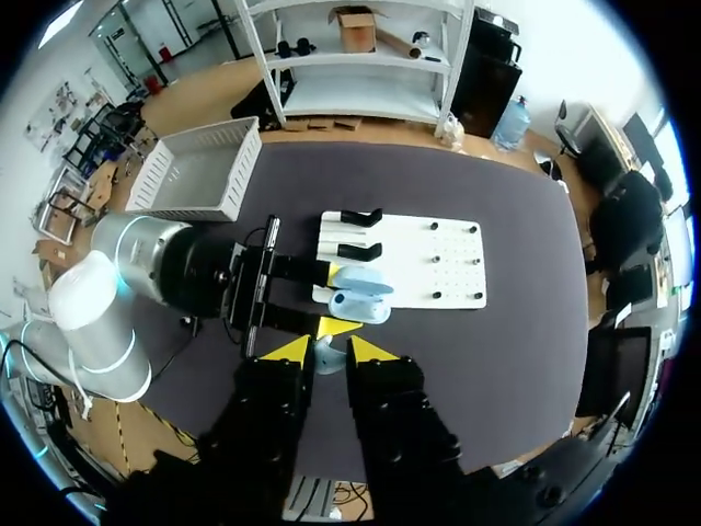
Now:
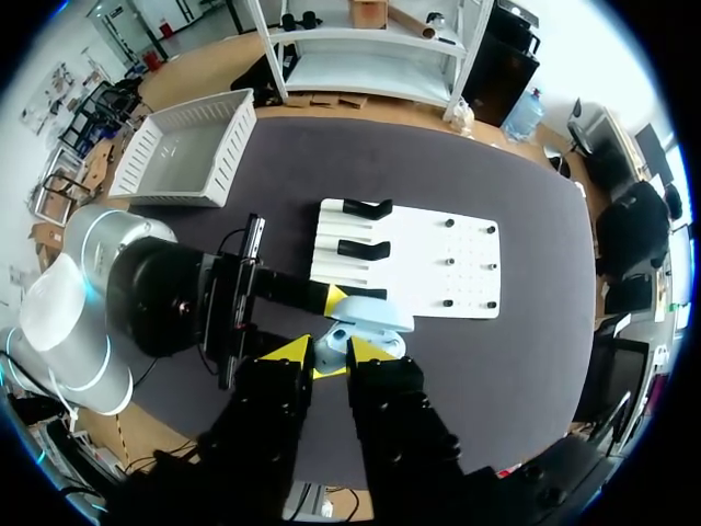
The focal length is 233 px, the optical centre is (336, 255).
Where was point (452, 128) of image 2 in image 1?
[443, 144]
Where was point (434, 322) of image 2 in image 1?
[424, 313]
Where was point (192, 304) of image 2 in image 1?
[228, 275]
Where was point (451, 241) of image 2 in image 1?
[437, 242]
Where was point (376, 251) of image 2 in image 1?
[370, 253]
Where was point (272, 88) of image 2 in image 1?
[270, 113]
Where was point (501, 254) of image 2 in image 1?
[484, 250]
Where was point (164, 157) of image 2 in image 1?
[176, 177]
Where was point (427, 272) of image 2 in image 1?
[416, 269]
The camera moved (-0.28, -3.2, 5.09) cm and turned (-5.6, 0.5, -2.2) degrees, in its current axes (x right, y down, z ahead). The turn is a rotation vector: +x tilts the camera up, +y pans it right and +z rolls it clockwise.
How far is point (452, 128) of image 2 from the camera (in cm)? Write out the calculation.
In image 1: (443, 144)
Lens distortion: too large to triangulate
Depth by eye ≈ 123.0 cm
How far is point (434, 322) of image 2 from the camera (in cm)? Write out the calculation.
In image 1: (424, 313)
Lens distortion: too large to triangulate
Depth by eye ≈ 30.2 cm
